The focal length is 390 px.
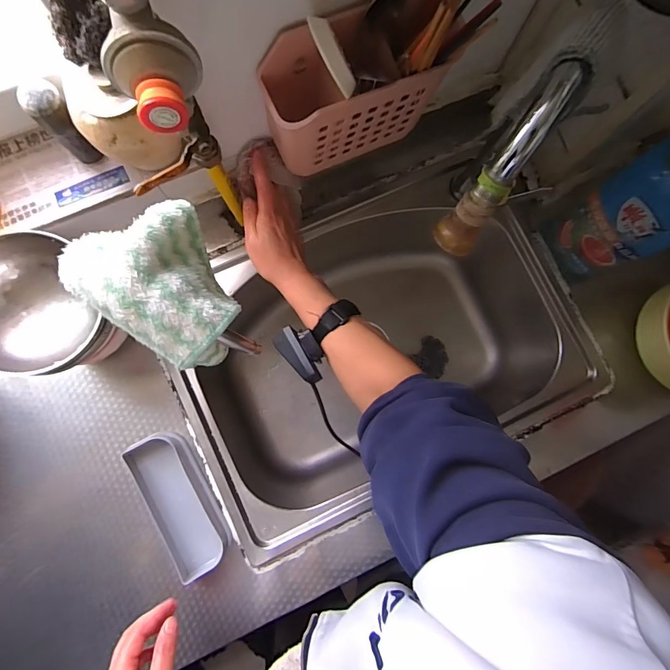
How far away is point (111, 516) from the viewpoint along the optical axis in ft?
1.727

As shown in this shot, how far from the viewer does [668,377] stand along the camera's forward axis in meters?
0.522

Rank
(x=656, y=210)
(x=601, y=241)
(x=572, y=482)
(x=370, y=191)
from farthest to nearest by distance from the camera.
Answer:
1. (x=572, y=482)
2. (x=370, y=191)
3. (x=601, y=241)
4. (x=656, y=210)

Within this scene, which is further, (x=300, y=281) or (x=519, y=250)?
(x=519, y=250)

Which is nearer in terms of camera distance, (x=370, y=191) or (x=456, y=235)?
(x=456, y=235)

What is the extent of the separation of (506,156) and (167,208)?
0.254m

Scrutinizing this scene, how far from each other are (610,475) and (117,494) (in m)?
1.086

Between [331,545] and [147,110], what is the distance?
1.760 feet

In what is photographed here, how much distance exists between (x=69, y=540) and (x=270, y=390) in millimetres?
362

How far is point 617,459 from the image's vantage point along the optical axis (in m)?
0.946

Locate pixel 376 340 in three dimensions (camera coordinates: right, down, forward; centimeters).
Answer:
(4.5, 0.6, 42.3)

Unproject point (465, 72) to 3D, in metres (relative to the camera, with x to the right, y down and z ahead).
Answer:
(0.180, -0.361, 0.541)

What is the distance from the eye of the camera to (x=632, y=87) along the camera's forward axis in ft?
1.346

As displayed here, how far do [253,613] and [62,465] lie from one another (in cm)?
32.2

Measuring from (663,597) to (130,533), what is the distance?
793 mm

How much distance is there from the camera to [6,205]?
452mm

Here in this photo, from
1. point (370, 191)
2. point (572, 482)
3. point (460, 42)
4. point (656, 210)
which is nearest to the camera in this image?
point (460, 42)

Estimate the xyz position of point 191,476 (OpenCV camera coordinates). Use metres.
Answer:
(-0.192, 0.189, 0.525)

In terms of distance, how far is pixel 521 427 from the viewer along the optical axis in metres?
0.553

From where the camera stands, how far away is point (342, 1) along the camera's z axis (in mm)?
345

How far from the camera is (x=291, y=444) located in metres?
0.735

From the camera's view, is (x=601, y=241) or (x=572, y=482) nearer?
(x=601, y=241)

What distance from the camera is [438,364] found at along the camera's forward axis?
2.418 ft
